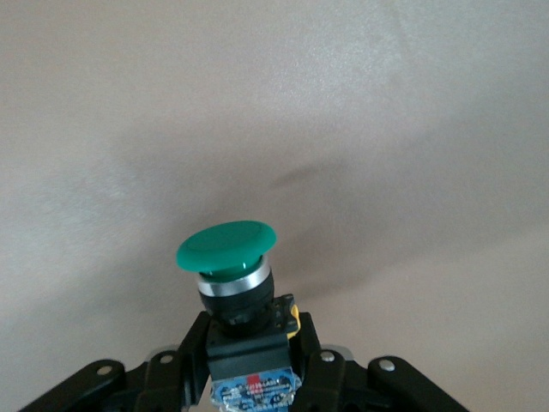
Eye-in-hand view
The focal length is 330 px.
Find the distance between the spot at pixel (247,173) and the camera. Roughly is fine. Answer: 19 centimeters, roughly.
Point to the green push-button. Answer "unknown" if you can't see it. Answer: (229,257)
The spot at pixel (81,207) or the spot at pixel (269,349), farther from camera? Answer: That would be the spot at pixel (81,207).
